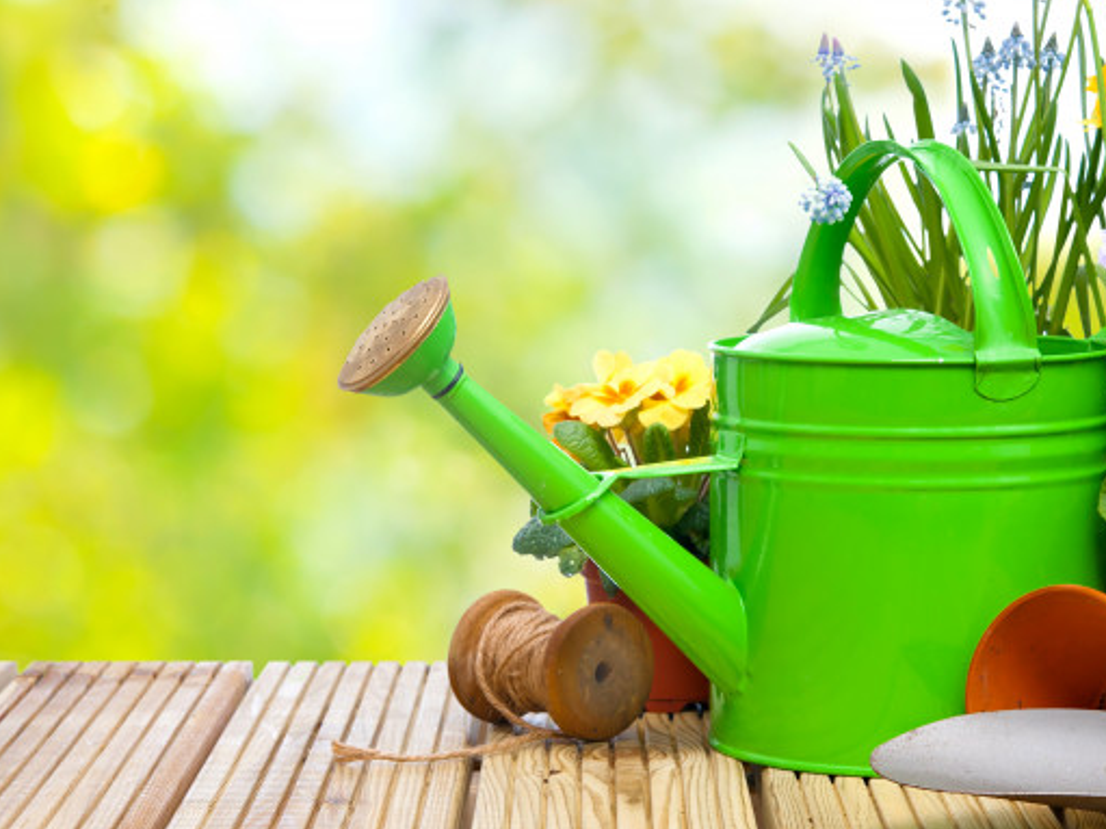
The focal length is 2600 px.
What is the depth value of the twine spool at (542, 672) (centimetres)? Approximately 121.8cm.
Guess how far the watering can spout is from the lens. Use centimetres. Approximately 115.2cm.
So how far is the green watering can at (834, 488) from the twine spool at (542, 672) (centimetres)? Approximately 16.6cm.
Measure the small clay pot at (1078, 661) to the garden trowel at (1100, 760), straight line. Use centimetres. Approximately 10.3cm.
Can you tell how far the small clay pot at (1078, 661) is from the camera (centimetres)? Approximately 118.6cm.
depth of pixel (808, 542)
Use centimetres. Approximately 118.2cm.
